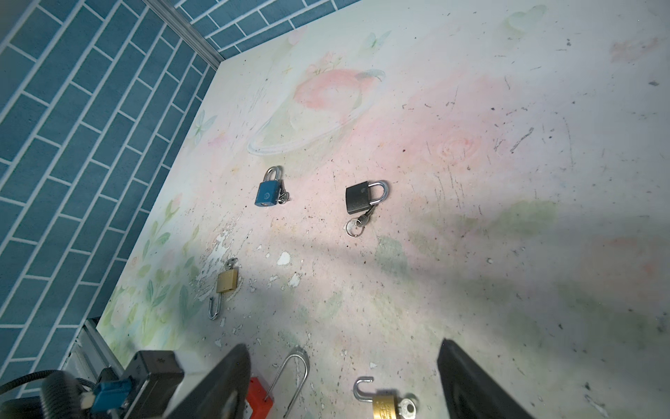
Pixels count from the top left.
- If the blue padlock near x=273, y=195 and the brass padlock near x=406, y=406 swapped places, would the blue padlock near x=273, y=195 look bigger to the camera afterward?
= yes
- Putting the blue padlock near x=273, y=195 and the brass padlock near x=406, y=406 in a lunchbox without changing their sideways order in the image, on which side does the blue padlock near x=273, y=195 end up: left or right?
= left
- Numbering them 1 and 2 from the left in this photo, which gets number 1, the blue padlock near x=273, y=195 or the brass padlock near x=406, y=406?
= the blue padlock
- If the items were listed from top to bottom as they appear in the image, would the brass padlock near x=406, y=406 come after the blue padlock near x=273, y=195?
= yes
